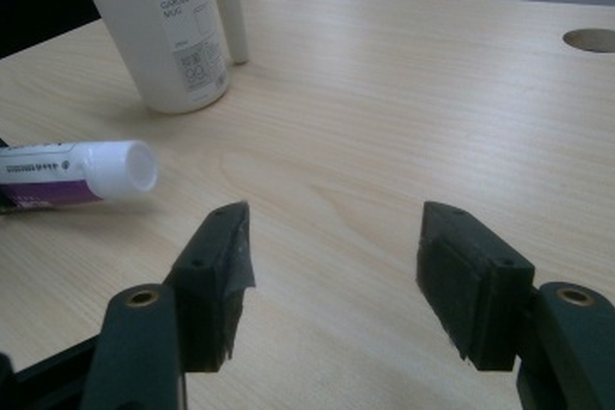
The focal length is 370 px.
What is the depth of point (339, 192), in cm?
19.8
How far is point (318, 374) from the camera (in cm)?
13.3
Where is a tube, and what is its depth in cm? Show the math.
Position in the image: (46, 175)
Edge pixels: (60, 144), (65, 204)
Apparent span = sqrt((65 - 60)^2 + (204 - 144)^2) = 60 px
Actual span ≈ 3.2 cm
Distance = focal length * actual span / apparent span = 370 * 3.2 / 60 = 19.7 cm
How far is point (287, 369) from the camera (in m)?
0.135
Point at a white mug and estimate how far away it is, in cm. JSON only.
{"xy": [164, 33], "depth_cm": 23.4}
